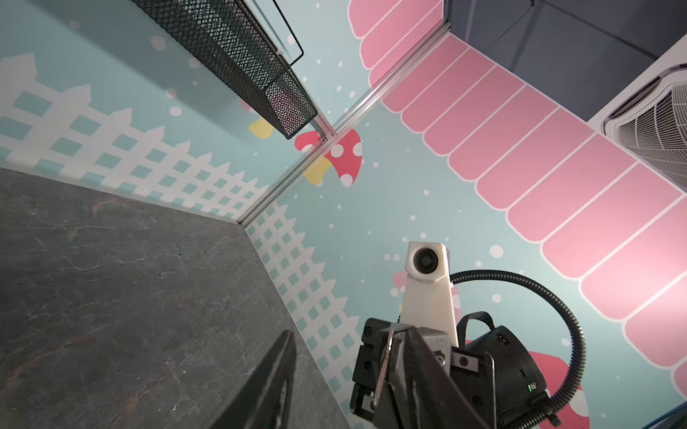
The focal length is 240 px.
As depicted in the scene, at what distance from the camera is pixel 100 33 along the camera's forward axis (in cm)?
35.9

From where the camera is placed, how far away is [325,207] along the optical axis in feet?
2.629

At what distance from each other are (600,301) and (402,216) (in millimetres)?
478

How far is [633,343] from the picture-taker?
1.682 feet

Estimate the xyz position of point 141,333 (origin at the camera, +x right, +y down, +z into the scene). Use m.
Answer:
(-0.313, 0.179, 0.362)

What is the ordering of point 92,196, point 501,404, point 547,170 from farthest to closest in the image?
point 547,170 > point 92,196 > point 501,404

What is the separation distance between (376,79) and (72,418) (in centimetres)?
90.4

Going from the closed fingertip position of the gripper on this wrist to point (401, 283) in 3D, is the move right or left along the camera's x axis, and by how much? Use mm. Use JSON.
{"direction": "right", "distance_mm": 152}

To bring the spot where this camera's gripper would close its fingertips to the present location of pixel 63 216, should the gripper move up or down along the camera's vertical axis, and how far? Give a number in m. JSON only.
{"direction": "up", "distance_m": 0.038}

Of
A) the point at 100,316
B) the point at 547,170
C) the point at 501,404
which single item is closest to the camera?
the point at 501,404

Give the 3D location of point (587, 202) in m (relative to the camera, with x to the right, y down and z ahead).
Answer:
(0.582, -0.011, 0.581)

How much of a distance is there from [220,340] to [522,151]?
32.97 inches

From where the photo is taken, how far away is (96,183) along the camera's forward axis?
49.2cm

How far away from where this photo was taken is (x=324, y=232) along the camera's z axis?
2.575 feet

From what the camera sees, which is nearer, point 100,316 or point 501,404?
point 501,404

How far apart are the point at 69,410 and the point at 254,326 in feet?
1.042

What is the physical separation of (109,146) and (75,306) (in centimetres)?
29.2

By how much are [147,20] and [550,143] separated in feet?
2.945

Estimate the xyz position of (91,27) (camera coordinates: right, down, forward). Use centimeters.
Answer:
(-37.6, -24.5, 35.0)

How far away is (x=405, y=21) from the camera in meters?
0.703

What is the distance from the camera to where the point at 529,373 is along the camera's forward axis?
20.9 cm

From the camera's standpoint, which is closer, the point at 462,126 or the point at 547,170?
the point at 547,170

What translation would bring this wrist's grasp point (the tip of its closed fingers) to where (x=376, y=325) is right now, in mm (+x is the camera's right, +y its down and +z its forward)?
(26, 44, 112)

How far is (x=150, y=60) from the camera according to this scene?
0.415m

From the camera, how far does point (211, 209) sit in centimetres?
74.8

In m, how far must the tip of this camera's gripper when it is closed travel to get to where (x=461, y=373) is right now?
0.134

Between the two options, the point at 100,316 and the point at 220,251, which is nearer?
the point at 100,316
